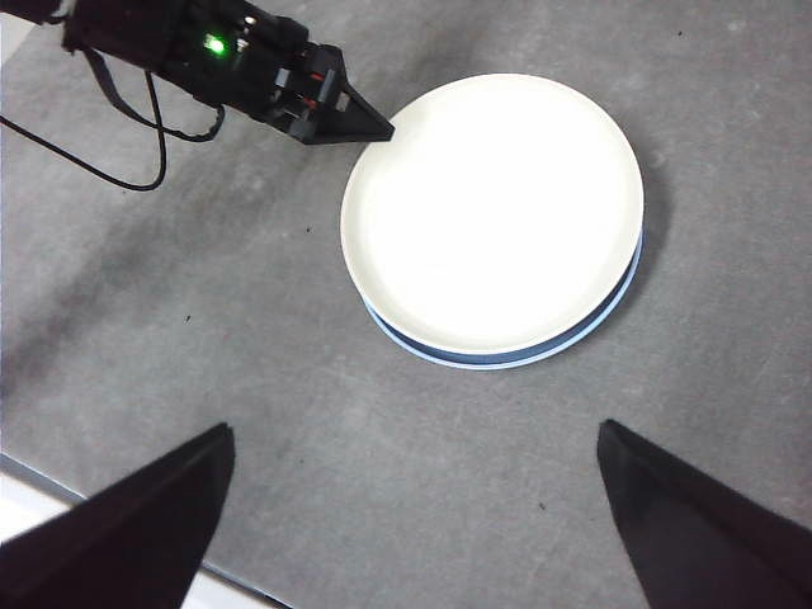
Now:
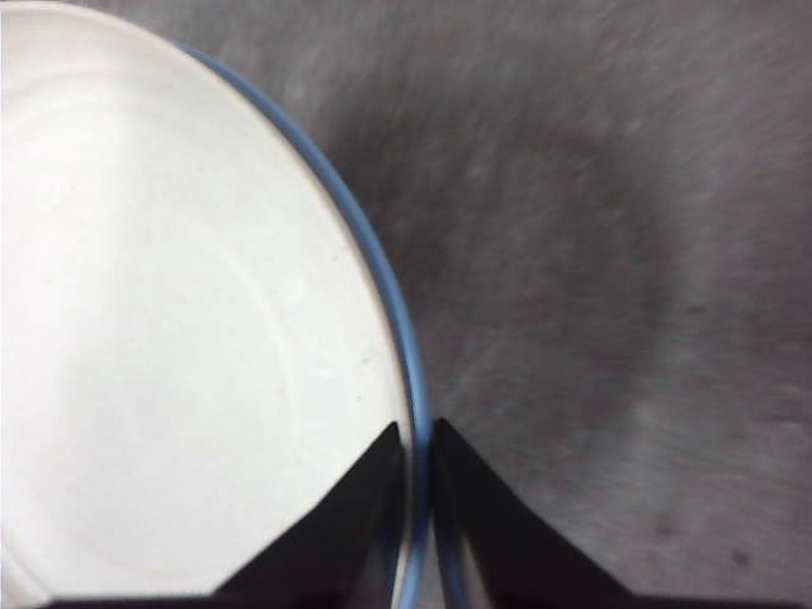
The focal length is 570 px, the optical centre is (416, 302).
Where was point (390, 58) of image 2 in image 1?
[409, 65]
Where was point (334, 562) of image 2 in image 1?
on the gripper
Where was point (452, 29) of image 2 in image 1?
[447, 54]
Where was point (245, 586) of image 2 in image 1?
on the gripper
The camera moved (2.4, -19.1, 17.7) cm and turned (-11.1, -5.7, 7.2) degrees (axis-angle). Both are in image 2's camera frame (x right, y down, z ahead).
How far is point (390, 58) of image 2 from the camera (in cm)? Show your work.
Match in image 1: (409, 65)
Lens distortion: small
With the camera's turn undone = (409, 65) rotated by (11.1, 5.7, -7.2) degrees = (428, -79)
Shift in y = -79 - 58 = -137 px
Pixels from centre = -79 - 302 = -381 px
Depth = (focal length * move down - pixels from centre * move ahead) / shift = (570 * (-19.1) - (-381) * 17.7) / (-137) = (-10887 - (-6743.7)) / (-137) = -4143.3 / (-137) = 30.2 cm
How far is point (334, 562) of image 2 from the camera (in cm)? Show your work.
Match in image 1: it moves with the camera, so can't triangulate
Depth ≈ 7.2 cm
